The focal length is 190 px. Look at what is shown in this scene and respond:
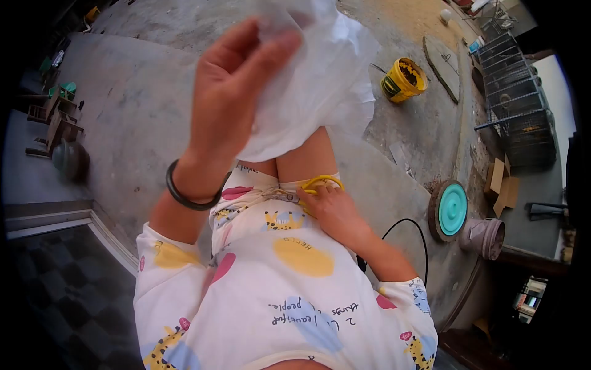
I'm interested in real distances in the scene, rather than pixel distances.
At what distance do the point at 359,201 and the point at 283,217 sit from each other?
68.0cm

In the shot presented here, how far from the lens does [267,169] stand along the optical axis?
468 millimetres

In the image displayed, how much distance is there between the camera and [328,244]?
1.109 feet

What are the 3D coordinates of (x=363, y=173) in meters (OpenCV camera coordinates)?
(0.384, -0.049, 0.993)

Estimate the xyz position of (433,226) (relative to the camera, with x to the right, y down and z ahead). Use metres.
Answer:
(0.913, 0.287, 0.967)

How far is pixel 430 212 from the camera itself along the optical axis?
97.7 centimetres

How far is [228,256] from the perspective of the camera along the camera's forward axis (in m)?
0.265

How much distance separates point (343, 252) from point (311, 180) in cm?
18.0

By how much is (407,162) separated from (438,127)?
1.827 feet

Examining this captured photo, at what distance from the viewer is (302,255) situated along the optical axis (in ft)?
0.996

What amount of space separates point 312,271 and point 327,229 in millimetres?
107

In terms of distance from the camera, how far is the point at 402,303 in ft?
0.791

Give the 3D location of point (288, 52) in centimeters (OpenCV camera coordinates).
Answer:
(-0.3, -8.6, 10.4)

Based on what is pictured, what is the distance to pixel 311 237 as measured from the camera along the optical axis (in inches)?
13.95

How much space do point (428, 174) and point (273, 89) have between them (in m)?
1.418

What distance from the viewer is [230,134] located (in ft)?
0.402

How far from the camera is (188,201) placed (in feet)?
0.597

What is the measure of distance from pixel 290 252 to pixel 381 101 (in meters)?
1.202
